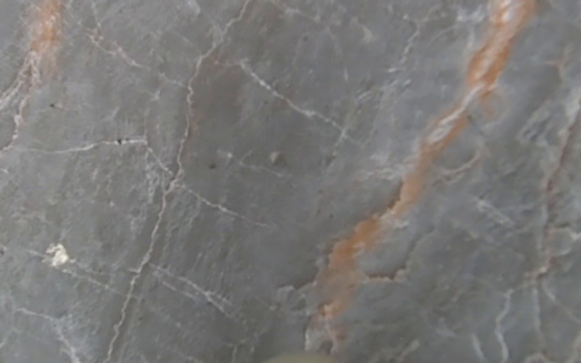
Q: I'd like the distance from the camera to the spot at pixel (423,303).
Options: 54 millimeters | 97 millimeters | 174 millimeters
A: 97 millimeters
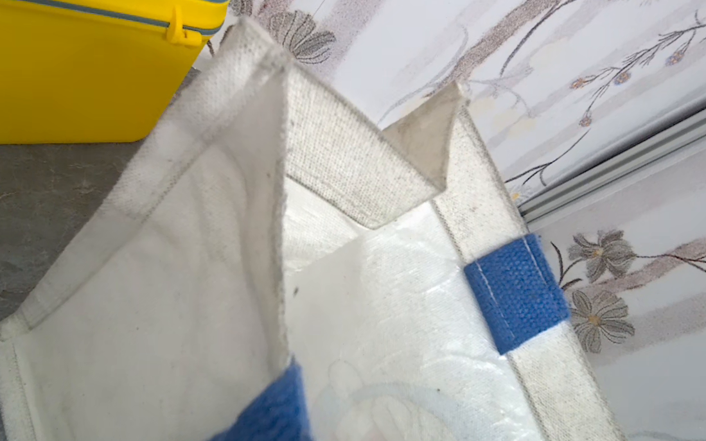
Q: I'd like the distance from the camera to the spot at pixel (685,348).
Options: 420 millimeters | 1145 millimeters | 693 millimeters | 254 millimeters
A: 693 millimeters
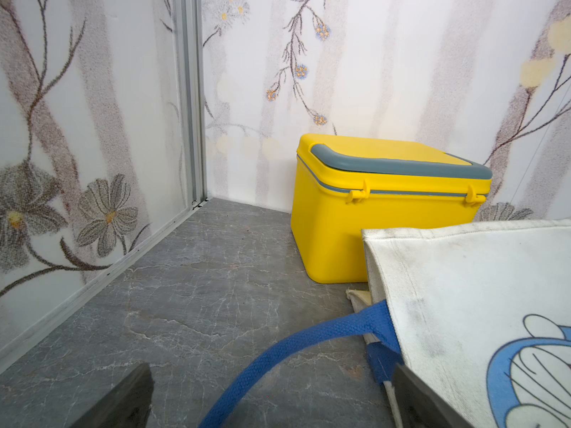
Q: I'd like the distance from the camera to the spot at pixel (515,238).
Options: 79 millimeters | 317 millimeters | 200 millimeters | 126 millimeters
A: 200 millimeters
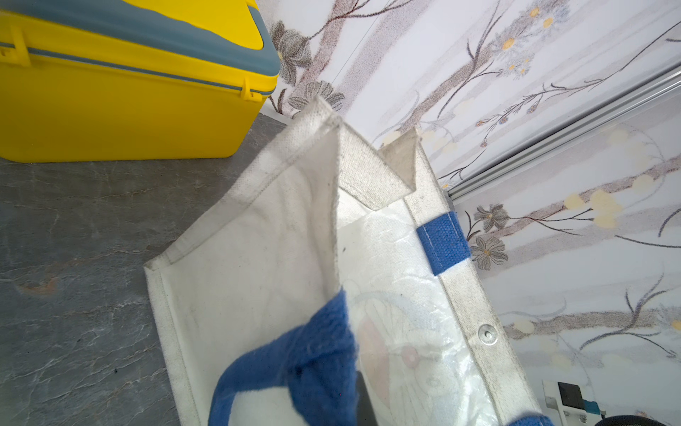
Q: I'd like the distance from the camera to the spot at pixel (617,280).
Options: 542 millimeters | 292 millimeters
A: 542 millimeters
